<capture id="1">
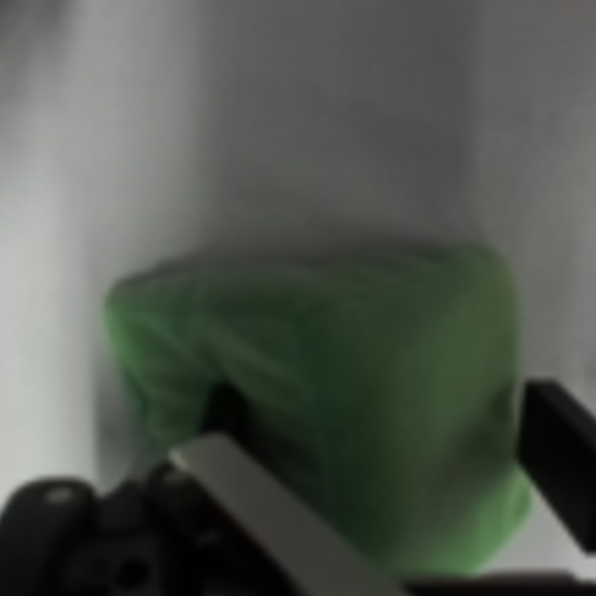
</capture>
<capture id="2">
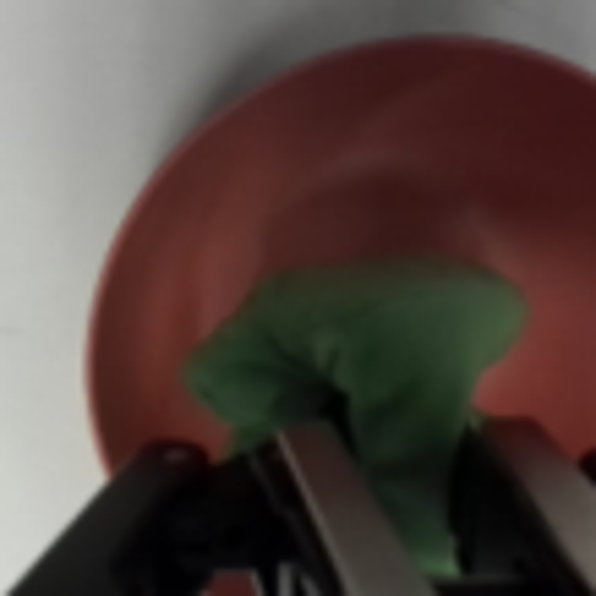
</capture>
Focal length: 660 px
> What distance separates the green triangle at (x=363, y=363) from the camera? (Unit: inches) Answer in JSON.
{"result_in": 5.0}
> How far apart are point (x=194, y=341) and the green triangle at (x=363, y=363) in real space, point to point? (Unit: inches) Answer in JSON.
{"result_in": 4.1}
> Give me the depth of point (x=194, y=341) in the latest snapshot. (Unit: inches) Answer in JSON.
{"result_in": 8.6}
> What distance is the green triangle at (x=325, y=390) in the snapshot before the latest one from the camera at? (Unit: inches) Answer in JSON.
{"result_in": 5.0}
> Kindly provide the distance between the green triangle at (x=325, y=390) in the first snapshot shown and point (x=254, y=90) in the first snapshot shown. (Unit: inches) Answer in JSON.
{"result_in": 2.9}
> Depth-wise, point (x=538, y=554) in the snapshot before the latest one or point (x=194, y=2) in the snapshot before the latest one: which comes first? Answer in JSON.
{"result": "point (x=194, y=2) in the snapshot before the latest one"}
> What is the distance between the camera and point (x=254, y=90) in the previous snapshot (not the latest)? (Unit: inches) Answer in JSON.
{"result_in": 6.1}
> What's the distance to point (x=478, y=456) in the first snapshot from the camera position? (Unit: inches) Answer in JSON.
{"result_in": 5.8}
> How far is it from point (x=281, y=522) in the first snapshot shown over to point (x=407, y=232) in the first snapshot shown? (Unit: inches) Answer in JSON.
{"result_in": 3.7}
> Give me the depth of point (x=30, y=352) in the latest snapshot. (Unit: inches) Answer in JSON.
{"result_in": 9.0}
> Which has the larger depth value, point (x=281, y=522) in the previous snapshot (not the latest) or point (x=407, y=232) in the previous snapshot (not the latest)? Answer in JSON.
{"result": "point (x=407, y=232) in the previous snapshot (not the latest)"}
